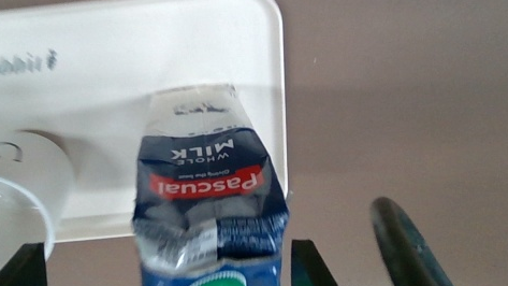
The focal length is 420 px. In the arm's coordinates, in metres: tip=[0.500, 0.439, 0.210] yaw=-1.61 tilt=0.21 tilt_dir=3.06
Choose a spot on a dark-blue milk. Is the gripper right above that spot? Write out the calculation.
Dark-blue milk: at (211, 202)
Where the gripper would land: (170, 230)
Error right in the image: about 0.017 m
Error up in the image: about 0.004 m
Image right, in the arm's axes = (cos(yaw), sin(yaw)) = (cos(-1.61), sin(-1.61)) = (-0.039, -0.999)
Image up, in the arm's axes = (-sin(yaw), cos(yaw)) = (0.999, -0.039)
Move = error right * image right + error up * image up = 0.017 * (-0.039, -0.999) + 0.004 * (0.999, -0.039) = (0.003, -0.017) m
Goal = tip + move = (0.500, 0.439) + (0.003, -0.017) = (0.503, 0.422) m
Length of the move = sqrt(0.003^2 + (-0.017)^2) = 0.017 m
Lined up (within 0.02 m)? 0.017 < 0.02, so yes
